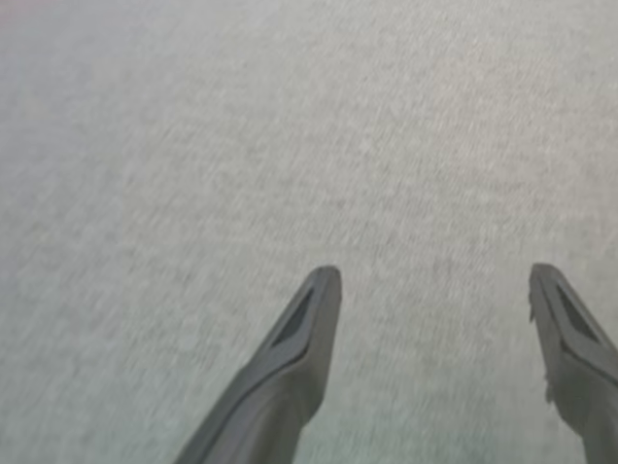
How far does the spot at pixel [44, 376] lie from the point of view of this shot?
14 cm

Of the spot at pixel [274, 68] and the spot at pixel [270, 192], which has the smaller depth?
The spot at pixel [270, 192]

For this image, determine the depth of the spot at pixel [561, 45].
22 cm

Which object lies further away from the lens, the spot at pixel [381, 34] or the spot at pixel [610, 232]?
The spot at pixel [381, 34]

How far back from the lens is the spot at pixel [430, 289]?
14 cm

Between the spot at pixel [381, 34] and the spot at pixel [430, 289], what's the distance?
16 cm

